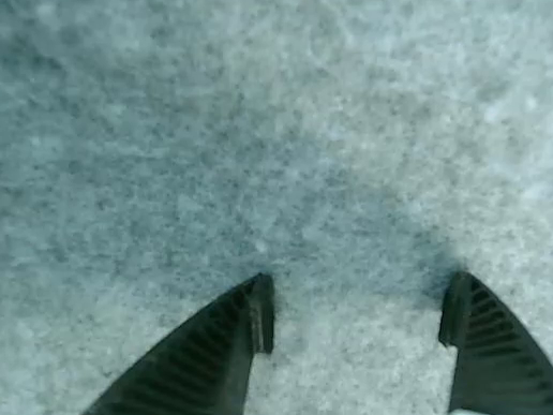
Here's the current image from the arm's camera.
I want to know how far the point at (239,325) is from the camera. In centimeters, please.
It's about 9.9 cm away.
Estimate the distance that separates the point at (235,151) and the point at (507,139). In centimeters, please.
Roughly 5.9 cm in a straight line.
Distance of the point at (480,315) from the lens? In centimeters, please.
9.9 cm from the camera.
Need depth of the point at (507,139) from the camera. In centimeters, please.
The point at (507,139) sits about 10.1 cm away.
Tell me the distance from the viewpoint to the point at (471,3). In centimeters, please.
Close to 9.3 cm.
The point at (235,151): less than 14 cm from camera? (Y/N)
Y
